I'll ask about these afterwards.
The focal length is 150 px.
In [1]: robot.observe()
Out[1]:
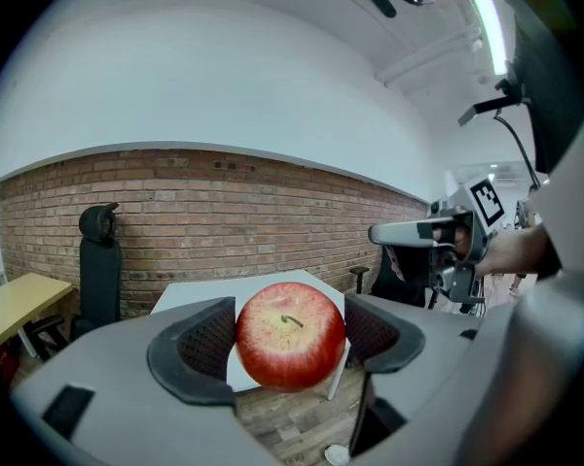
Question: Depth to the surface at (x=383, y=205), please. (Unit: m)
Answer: roughly 1.376 m

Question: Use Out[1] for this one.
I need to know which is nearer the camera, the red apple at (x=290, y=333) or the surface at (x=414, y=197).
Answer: the red apple at (x=290, y=333)

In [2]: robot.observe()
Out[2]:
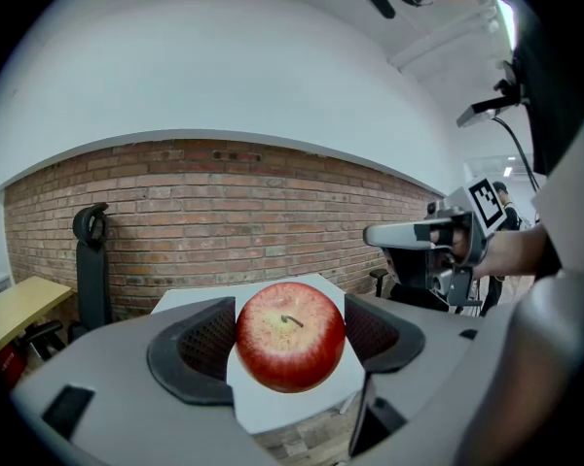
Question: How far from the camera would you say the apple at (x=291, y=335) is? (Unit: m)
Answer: roughly 0.067 m

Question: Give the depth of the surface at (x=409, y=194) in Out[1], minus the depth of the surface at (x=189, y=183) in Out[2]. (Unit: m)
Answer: 0.891 m

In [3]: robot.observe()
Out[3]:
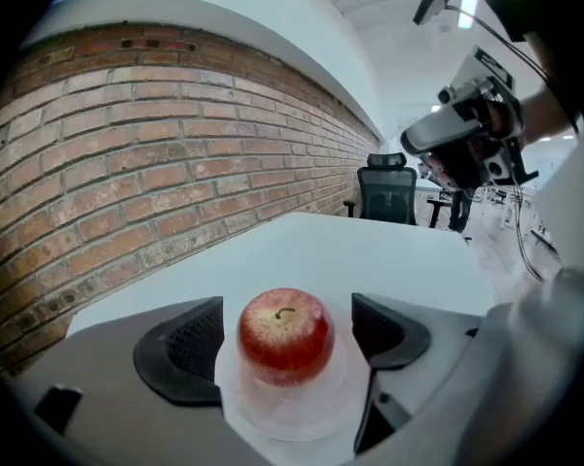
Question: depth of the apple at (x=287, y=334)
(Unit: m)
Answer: roughly 0.067 m

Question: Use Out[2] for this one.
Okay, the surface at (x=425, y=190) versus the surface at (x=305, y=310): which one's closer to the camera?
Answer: the surface at (x=305, y=310)

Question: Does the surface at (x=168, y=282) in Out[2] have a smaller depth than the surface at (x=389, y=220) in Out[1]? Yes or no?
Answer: yes

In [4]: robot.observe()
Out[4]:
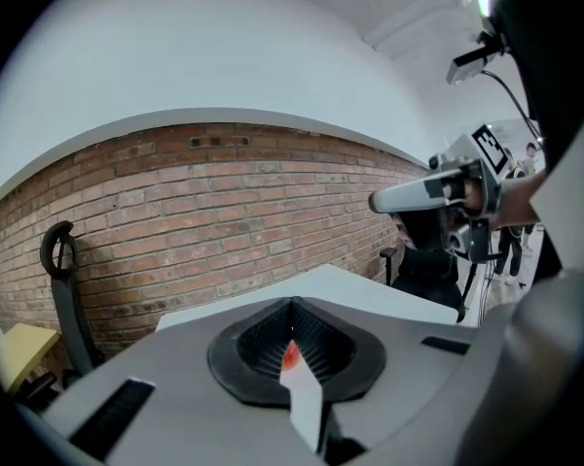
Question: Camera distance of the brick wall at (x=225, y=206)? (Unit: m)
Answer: roughly 0.511 m

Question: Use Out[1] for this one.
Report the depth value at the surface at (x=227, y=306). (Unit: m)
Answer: roughly 0.072 m

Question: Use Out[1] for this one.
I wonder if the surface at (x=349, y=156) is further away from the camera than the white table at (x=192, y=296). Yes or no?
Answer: yes

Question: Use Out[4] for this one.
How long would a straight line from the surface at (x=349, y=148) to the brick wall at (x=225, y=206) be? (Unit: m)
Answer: roughly 0.781 m

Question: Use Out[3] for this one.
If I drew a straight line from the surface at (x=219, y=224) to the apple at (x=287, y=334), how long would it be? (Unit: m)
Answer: roughly 0.397 m

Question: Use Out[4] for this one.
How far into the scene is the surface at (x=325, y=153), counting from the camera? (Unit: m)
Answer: roughly 0.709 m

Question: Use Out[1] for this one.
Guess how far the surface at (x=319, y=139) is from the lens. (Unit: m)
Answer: roughly 0.776 m

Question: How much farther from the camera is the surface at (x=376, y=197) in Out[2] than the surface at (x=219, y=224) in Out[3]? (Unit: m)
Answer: 0.592 m

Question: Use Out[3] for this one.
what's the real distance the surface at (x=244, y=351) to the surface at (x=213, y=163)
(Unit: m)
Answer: roughly 0.429 m

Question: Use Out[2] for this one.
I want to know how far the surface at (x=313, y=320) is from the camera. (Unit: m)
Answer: roughly 0.073 m

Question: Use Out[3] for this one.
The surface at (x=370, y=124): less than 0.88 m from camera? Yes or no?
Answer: no

